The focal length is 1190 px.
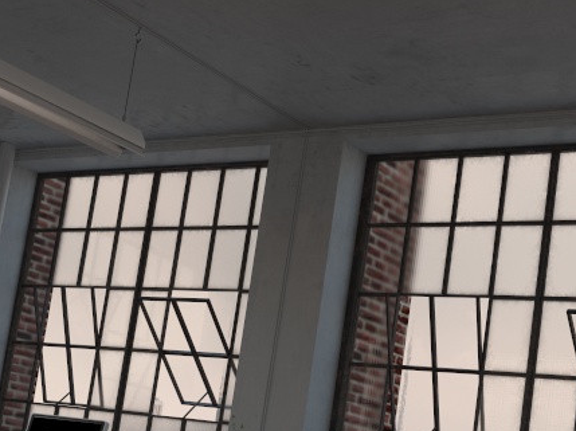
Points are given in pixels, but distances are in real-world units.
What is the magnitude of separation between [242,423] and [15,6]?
2.85 m

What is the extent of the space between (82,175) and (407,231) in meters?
2.95

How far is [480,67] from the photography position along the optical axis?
20.8 feet

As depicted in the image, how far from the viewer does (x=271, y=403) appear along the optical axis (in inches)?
287

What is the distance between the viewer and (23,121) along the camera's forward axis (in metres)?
8.50

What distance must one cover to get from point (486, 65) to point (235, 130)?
222 cm

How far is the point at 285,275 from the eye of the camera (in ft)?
24.6

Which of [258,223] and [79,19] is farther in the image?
[258,223]

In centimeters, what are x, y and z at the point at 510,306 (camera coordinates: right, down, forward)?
(130, 53, 695)

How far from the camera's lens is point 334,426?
7347 mm

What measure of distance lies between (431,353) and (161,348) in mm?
2132

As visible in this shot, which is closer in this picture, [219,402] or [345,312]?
[345,312]

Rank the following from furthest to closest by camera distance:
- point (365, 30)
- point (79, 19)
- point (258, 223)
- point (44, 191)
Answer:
point (44, 191) → point (258, 223) → point (79, 19) → point (365, 30)

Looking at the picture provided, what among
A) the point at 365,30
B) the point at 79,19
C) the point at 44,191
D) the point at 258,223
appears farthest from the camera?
the point at 44,191

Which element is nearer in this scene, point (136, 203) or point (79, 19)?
point (79, 19)

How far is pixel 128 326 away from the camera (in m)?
8.58

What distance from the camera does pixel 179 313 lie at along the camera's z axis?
802 cm

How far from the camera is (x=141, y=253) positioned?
341 inches

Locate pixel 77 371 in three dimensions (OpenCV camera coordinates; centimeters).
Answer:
(-158, 117, 883)

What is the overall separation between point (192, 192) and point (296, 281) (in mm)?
1460

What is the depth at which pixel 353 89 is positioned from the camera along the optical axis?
22.7 ft

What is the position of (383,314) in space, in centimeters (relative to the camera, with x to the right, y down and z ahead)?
(59, 62, 742)

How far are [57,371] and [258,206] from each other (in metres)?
2.13
